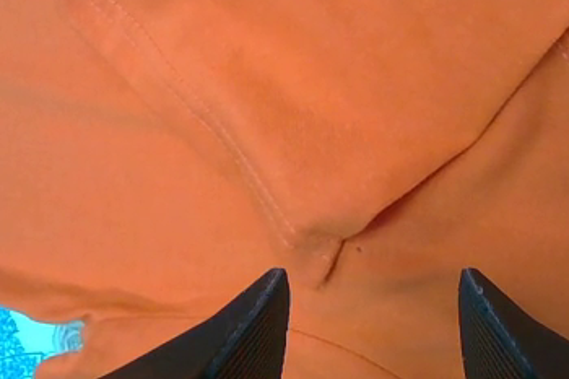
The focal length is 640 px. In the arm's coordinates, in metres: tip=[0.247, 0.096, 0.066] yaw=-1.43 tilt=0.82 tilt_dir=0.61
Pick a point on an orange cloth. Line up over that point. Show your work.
Orange cloth: pixel (382, 51)
Where the gripper would land: (447, 240)
Gap right in the picture ~ -0.019 m
Gap up in the picture ~ 0.056 m
Picture right, in the arm's axes = (cos(yaw), sin(yaw)) = (cos(-1.43), sin(-1.43)) = (0.140, -0.990)
Picture up, in the arm's axes = (-sin(yaw), cos(yaw)) = (0.990, 0.140)
Move = gap right * picture right + gap up * picture up = -0.019 * (0.140, -0.990) + 0.056 * (0.990, 0.140) = (0.053, 0.027) m
New position = tip + move = (0.247, 0.096) + (0.053, 0.027) = (0.300, 0.123) m
Distance to move = sqrt(0.053**2 + 0.027**2) = 0.059 m
Lined up before moving (within 0.02 m)? 0.059 >= 0.02, so no
